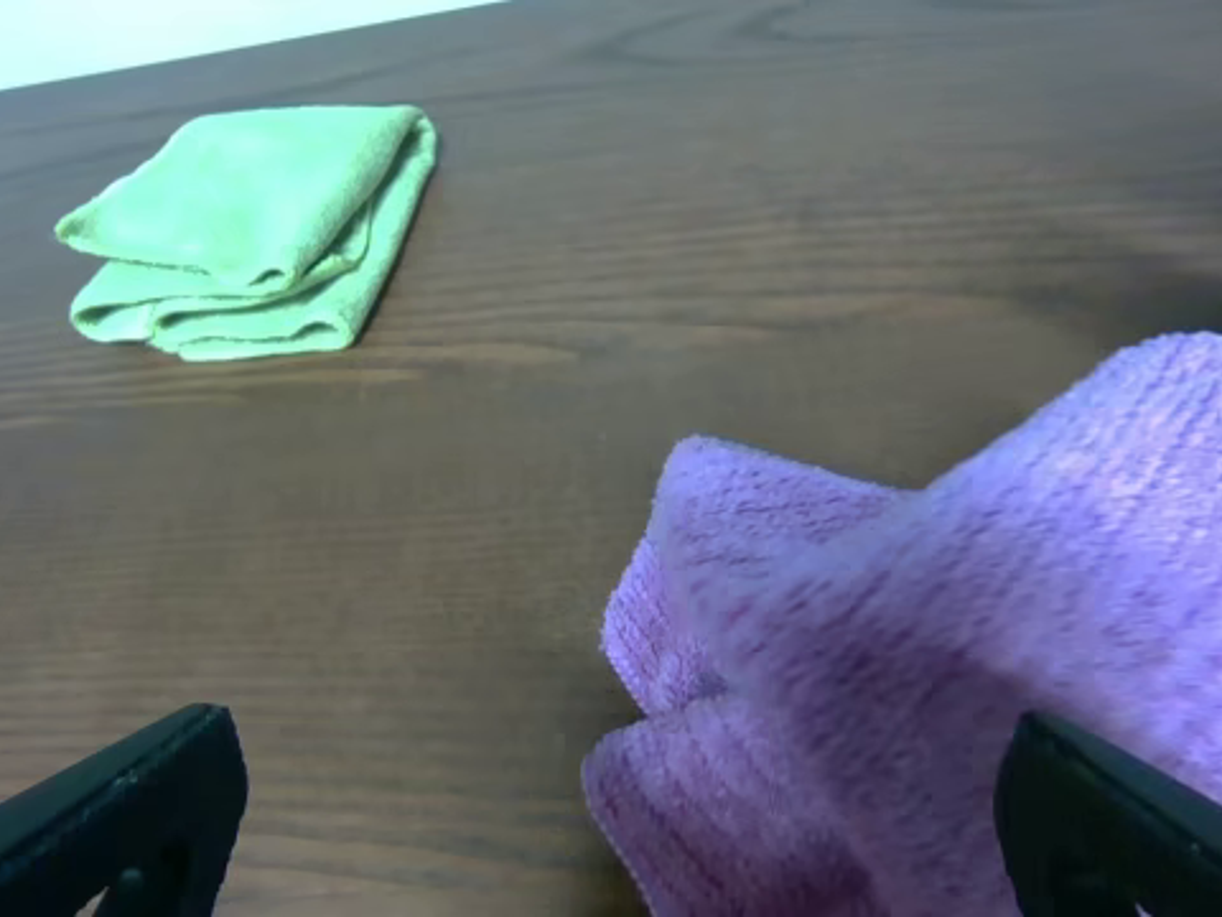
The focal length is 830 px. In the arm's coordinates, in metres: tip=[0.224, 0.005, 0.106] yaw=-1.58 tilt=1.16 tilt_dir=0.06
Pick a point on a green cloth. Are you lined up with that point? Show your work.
Green cloth: at (245, 233)
Spot straight below the gripper: (658, 877)
Offset right in the image ≈ -0.174 m
Offset up in the image ≈ 0.266 m
Image right, in the arm's axes = (cos(yaw), sin(yaw)) = (cos(-1.58), sin(-1.58)) = (-0.009, -1.000)
Image up, in the arm's axes = (-sin(yaw), cos(yaw)) = (1.000, -0.009)
Move = offset right × image right + offset up × image up = -0.174 × (-0.009, -1.000) + 0.266 × (1.000, -0.009) = (0.268, 0.172) m
Target = tip + move = (0.224, 0.005) + (0.268, 0.172) = (0.492, 0.177) m
Length of the move = √(0.268² + 0.172²) = 0.318 m
Lined up (within 0.02 m)? 0.318 ≥ 0.02, so no
